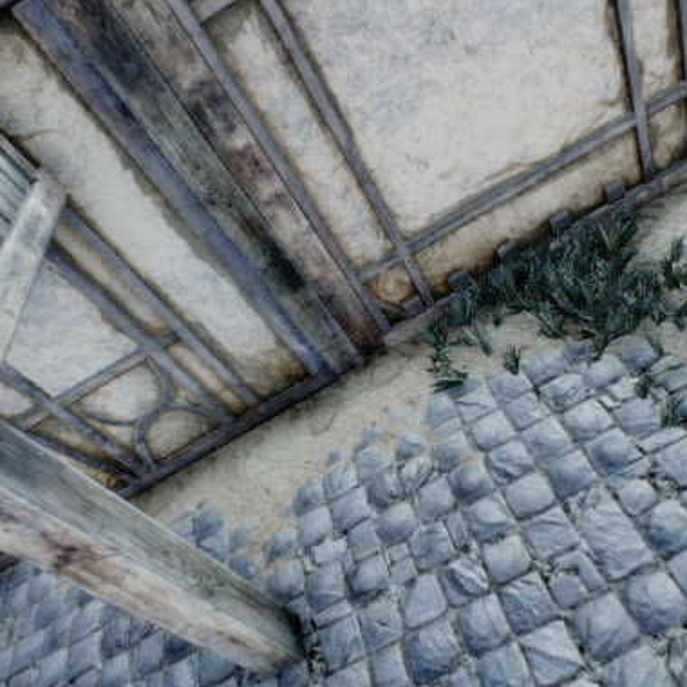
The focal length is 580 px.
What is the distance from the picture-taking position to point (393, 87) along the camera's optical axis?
3.32 metres

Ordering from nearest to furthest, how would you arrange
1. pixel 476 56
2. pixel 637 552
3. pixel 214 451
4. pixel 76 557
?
pixel 76 557 < pixel 637 552 < pixel 476 56 < pixel 214 451

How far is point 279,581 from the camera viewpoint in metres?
3.48

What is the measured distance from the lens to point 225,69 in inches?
121

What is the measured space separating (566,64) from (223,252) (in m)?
2.37

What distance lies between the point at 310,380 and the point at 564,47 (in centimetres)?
274

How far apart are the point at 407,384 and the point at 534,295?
41.9 inches

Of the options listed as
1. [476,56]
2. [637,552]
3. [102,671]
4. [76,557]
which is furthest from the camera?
[102,671]

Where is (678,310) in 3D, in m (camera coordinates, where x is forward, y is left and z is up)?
(3.30, -2.01, 0.20)

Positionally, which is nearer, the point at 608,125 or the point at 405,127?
the point at 405,127

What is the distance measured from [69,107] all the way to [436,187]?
209cm

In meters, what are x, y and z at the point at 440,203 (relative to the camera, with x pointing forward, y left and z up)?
(3.80, -0.65, 0.92)

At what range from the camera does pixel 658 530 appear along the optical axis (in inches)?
102

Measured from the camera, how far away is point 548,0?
10.5 ft

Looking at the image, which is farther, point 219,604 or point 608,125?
point 608,125

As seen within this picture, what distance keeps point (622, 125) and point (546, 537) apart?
269 centimetres

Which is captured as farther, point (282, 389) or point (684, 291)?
point (282, 389)

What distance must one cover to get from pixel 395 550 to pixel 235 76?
2.71m

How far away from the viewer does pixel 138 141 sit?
3171mm

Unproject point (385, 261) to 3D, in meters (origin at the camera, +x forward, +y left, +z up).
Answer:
(3.94, -0.30, 0.56)

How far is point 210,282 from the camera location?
3773mm

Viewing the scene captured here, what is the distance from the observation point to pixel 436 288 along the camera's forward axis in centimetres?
420

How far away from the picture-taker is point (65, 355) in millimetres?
3869
